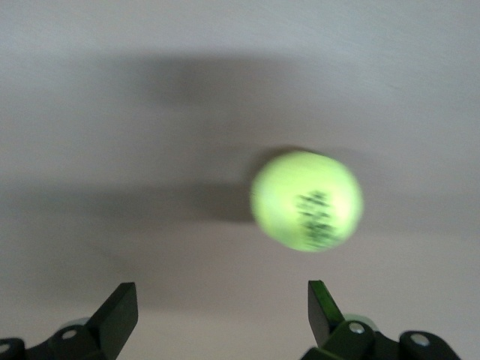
<question>My fingers vs the tennis ball: how far apart, left to right? Tell me briefly.</question>
<answer>Just about 5.0 cm to the right.</answer>
<question>State the up/down offset of the tennis ball from the gripper's pointing line in the tool frame. Answer in a sentence.</question>
<answer>Go 4.9 cm up.</answer>
<question>How much more must the gripper move forward for its fingers to be level with the tennis ball? Tell me briefly.</question>
<answer>Roughly 2.0 cm.</answer>
